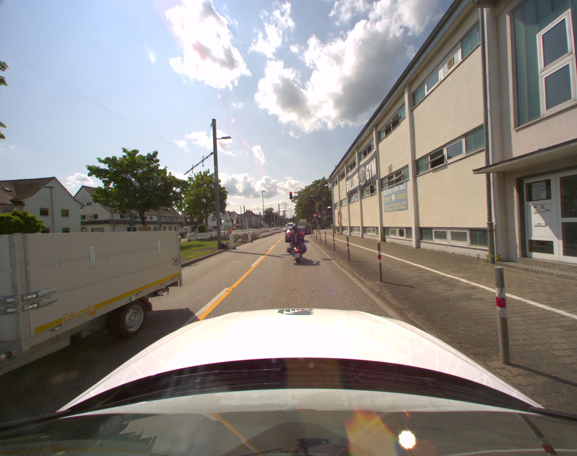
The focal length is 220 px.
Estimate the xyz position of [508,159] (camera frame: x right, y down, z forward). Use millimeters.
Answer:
(6013, -1851, 6003)

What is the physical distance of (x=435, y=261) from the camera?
7.10 metres

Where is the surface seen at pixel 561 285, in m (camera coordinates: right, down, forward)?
(5.22, 1.12, 4.19)

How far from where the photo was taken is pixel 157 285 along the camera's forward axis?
143 inches

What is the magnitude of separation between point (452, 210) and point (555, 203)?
101 inches

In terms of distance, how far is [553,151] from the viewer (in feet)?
14.5

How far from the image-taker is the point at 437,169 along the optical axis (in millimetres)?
8913

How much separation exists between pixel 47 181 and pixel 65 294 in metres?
41.6

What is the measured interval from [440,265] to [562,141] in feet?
12.5

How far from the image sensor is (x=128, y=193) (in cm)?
2070

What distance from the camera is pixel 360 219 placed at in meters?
19.1

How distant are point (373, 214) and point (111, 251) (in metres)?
16.0

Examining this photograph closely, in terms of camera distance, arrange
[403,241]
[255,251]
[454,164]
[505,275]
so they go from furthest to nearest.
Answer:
[255,251]
[403,241]
[454,164]
[505,275]

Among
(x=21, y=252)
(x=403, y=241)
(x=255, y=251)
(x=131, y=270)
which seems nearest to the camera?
(x=21, y=252)

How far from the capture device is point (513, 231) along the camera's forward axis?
19.7 feet

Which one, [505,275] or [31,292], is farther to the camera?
[505,275]

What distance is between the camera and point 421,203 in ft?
33.4

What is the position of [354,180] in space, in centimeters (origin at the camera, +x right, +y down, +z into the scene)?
(591, -437, 2073)

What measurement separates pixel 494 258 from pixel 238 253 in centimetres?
1172

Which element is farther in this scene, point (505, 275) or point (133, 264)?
point (505, 275)

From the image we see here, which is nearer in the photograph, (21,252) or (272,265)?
(21,252)

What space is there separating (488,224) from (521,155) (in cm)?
194

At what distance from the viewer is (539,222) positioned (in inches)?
214
